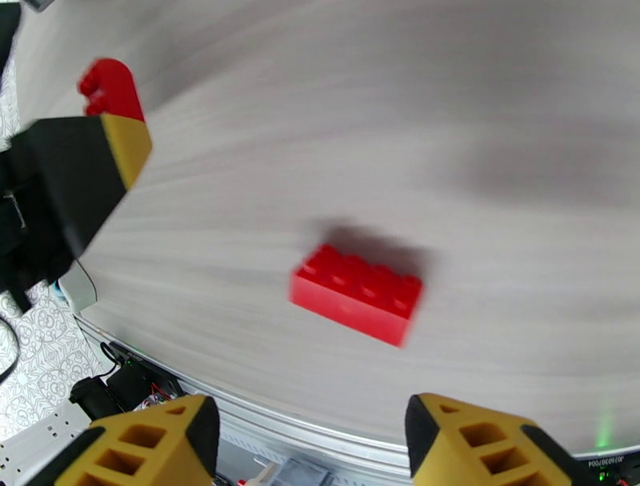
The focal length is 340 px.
Input: How big is the red lego at x=356, y=294 along its longest side? (in inches)
Output: 2.4 inches
Input: Before I do anything, I need to know how wide the red lego at x=356, y=294 is. (in inches)
Output: 1.4 inches
